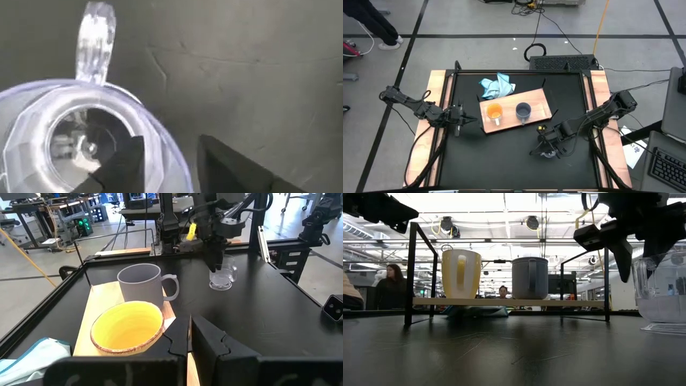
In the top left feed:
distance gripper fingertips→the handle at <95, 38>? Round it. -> Roughly 0.08 metres
